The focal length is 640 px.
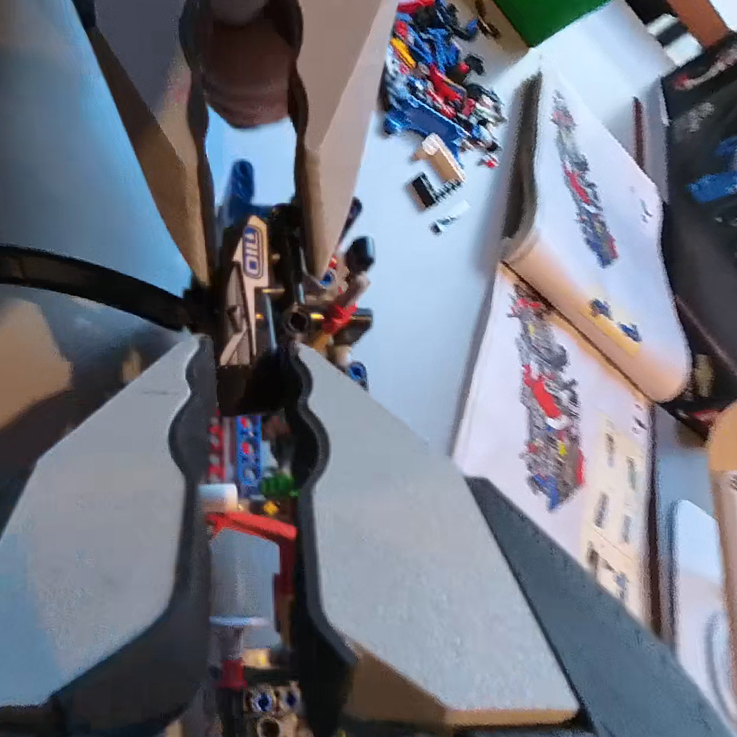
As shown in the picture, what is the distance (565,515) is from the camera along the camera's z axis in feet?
1.447

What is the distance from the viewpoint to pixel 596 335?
518 millimetres

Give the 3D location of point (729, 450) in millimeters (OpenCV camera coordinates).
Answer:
(234, 60, 484)

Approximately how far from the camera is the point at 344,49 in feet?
0.490

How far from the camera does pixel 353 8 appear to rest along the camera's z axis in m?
0.152

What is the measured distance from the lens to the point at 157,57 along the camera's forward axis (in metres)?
0.143

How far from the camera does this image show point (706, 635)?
1.703 ft

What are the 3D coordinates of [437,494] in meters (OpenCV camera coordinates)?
(0.009, 0.019, 0.094)

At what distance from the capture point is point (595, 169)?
62.3 cm

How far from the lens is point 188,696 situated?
72mm

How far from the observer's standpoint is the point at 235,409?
0.136m
